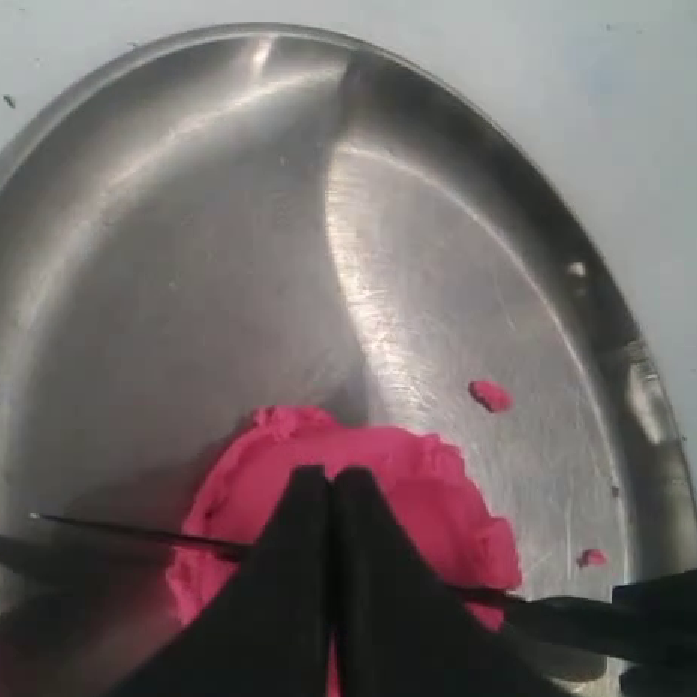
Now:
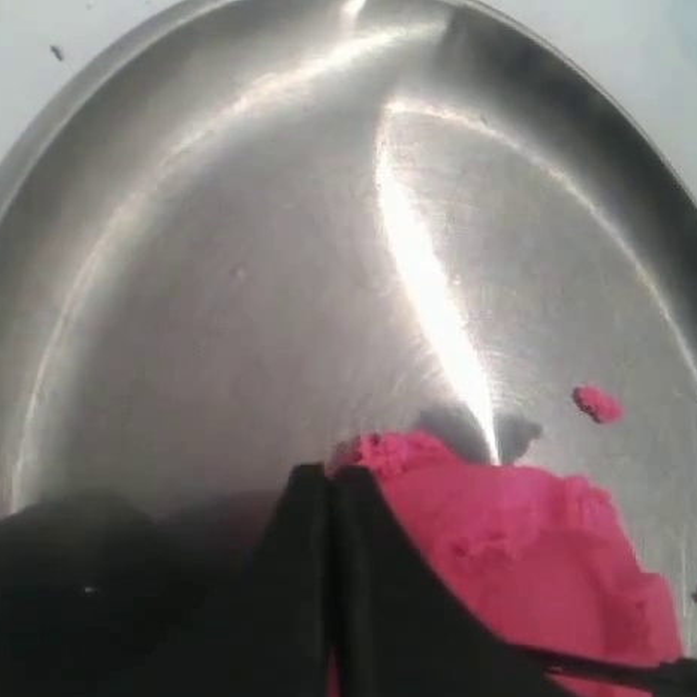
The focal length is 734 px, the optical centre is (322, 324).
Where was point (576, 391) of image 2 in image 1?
[471, 384]
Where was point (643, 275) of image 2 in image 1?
[534, 284]
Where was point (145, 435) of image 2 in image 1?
[91, 424]
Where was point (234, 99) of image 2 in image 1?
[163, 138]
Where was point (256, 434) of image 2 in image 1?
[187, 423]
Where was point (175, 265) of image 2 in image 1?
[115, 281]
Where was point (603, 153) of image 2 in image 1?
[495, 178]
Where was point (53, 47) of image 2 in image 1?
[6, 96]
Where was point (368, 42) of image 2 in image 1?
[284, 87]
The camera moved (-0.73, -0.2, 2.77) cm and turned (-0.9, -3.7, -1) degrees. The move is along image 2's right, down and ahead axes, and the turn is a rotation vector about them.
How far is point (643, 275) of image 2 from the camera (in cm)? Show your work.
Match in image 1: (534, 284)
Lens distortion: small
Without the rotation = (534, 284) rotated by (0.9, 3.7, 1) degrees = (587, 276)
Shift in x = 587 - 643 = -56 px
Pixels from centre = 587 - 322 = 265 px
Depth = (focal length * move right - pixels from centre * move ahead) / shift = (734 * (-0.73) - 265 * 2.77) / (-56) = (-535.82 - 734.05) / (-56) = -1269.87 / (-56) = 22.7 cm
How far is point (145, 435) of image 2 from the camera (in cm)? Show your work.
Match in image 1: (91, 424)
Lens distortion: small
Without the rotation = (91, 424) rotated by (0.9, 3.7, 1) degrees = (141, 407)
Shift in y = 407 - 435 = -28 px
Pixels from centre = 407 - 324 = 83 px
Depth = (focal length * move down - pixels from centre * move ahead) / shift = (734 * (-0.2) - 83 * 2.77) / (-28) = (-146.8 - 229.91) / (-28) = -376.71 / (-28) = 13.5 cm
